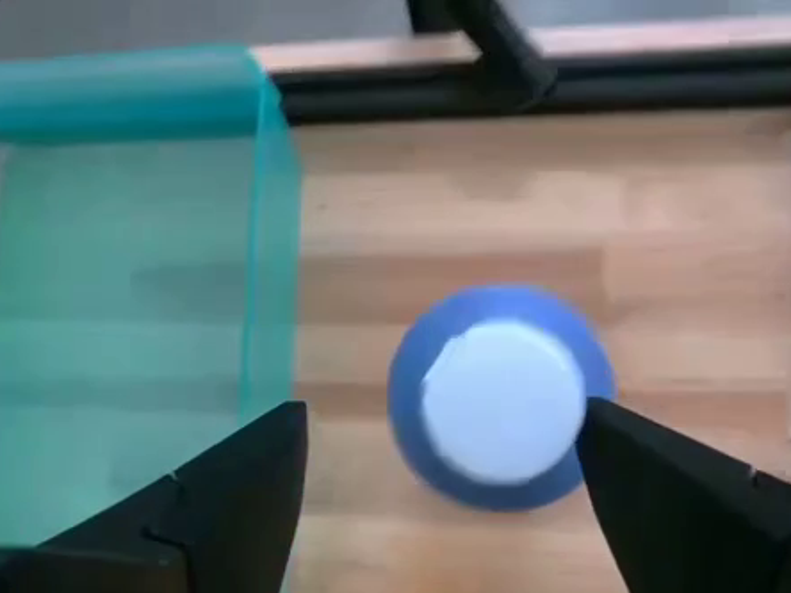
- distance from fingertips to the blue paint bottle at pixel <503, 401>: 15 millimetres.
